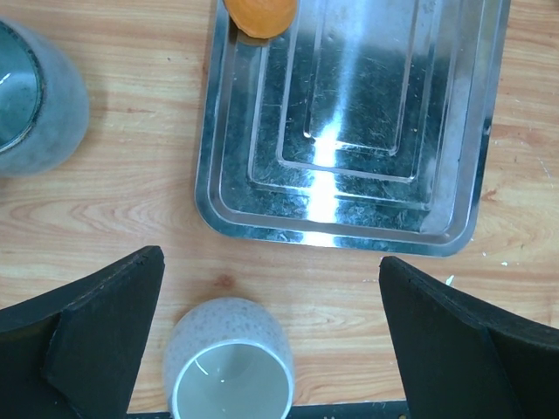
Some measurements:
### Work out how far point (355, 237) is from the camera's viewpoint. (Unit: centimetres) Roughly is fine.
33 centimetres

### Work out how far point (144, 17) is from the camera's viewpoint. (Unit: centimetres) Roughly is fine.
29 centimetres

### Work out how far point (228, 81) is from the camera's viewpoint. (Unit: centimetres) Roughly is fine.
31 centimetres

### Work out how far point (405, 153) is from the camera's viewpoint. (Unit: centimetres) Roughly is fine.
35 centimetres

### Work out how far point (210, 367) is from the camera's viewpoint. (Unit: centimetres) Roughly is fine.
32 centimetres

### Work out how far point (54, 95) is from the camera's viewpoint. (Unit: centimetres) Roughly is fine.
21 centimetres

